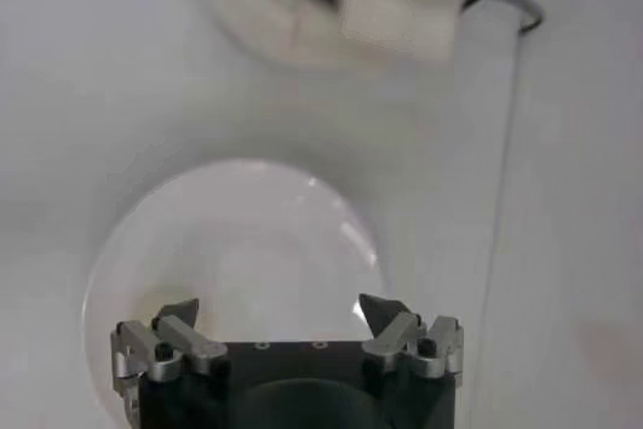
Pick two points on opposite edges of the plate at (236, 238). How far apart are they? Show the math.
Physical size ≈ 28.3 cm
Opposite edges: (88, 287), (367, 237)
Apparent size = √((367 − 88)² + (287 − 237)²) = 283 px
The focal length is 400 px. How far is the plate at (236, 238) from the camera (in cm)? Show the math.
Depth = focal length × physical size ÷ apparent size = 400 × 28.3 ÷ 283 = 40.0 cm
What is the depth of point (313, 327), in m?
0.442
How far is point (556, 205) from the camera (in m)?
0.450
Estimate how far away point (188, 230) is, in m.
0.394
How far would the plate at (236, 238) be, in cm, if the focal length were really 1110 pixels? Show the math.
Depth = focal length × physical size ÷ apparent size = 1110 × 28.3 ÷ 283 = 111.0 cm
